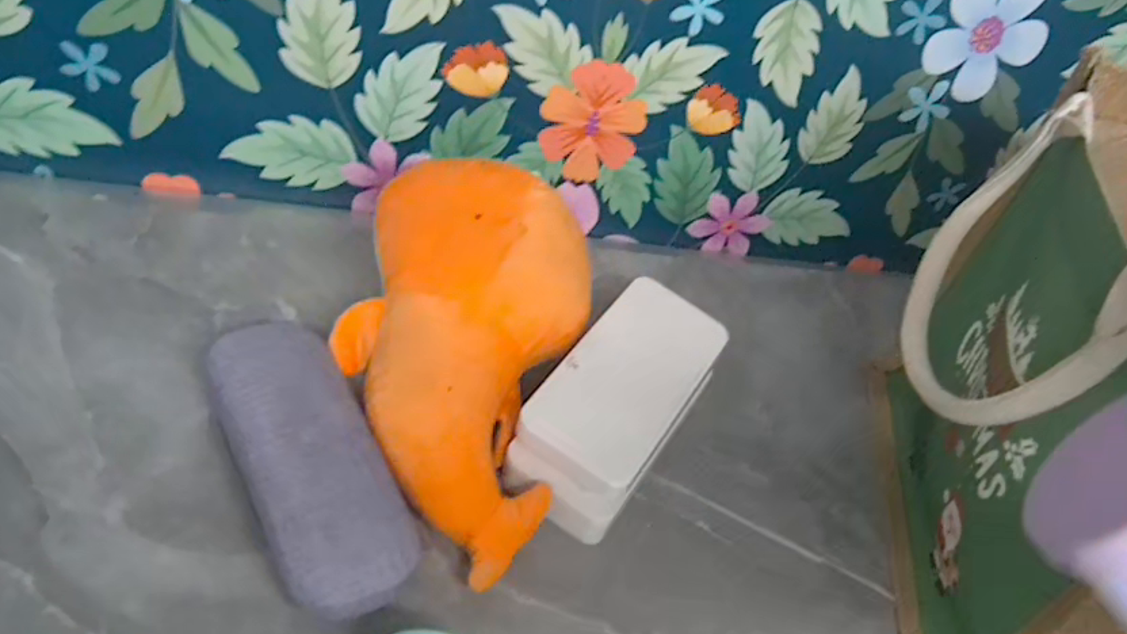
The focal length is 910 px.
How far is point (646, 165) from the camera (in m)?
0.618
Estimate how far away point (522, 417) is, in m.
0.455
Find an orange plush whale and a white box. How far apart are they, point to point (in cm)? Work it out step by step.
Orange plush whale: pixel (482, 309), depth ≈ 46.2 cm
White box: pixel (618, 393), depth ≈ 48.0 cm
Offset across the image ≈ 7.8 cm
Depth offset = 48.0 - 46.2 = 1.8 cm
Distance = √(offset across the image² + depth offset²) = √(7.8² + 1.8²) = 8.0 cm
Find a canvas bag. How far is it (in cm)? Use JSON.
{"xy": [1096, 213], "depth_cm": 38.9}
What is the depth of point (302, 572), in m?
0.397
